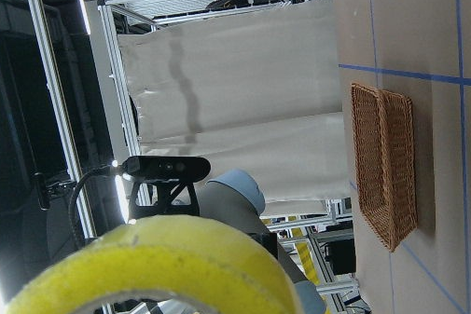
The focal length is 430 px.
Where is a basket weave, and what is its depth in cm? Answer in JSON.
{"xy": [381, 114], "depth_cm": 82.1}
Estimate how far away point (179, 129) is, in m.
2.01
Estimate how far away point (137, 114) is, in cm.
200.7
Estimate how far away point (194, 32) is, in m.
1.93
